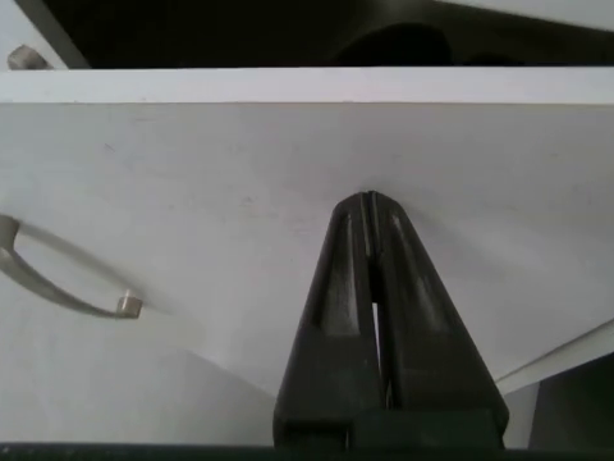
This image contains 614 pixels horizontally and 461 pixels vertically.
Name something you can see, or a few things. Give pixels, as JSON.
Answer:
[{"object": "handle", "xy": [33, 279]}]

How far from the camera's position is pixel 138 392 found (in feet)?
3.128

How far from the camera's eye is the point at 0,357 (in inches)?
41.84

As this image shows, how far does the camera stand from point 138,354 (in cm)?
99.1

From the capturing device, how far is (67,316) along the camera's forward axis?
3.515ft

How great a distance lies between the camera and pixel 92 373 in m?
0.994

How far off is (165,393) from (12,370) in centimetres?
40.3

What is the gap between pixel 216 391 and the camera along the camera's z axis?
920 millimetres

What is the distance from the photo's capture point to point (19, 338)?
1.073 m

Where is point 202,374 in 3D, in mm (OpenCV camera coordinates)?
(-229, 317, 938)

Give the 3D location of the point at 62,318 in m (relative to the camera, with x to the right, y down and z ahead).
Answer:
(-0.603, 0.216, 1.072)

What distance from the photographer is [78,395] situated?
3.219 ft
